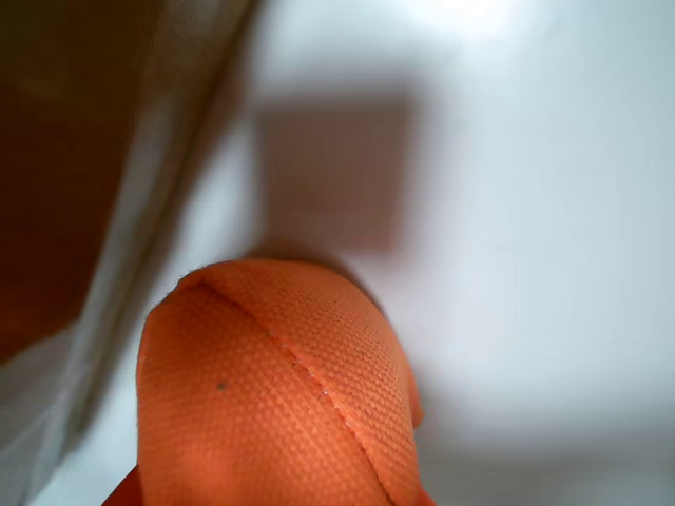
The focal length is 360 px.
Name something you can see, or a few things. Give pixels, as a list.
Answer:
- orange bean bag [276, 393]

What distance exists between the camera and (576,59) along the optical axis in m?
0.08

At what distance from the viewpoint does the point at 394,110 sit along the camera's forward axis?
0.296 ft

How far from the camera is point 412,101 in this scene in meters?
0.09

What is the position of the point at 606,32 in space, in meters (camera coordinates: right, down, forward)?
(0.061, -0.051, 0.080)

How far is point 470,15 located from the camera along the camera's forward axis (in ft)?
0.27

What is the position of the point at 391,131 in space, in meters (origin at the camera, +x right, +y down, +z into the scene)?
(0.014, -0.032, 0.092)

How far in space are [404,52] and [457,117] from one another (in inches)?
0.78

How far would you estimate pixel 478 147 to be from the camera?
0.09m

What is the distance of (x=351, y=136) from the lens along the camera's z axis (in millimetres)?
93

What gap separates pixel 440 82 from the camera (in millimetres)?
87

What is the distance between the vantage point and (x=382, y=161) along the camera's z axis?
3.77 inches
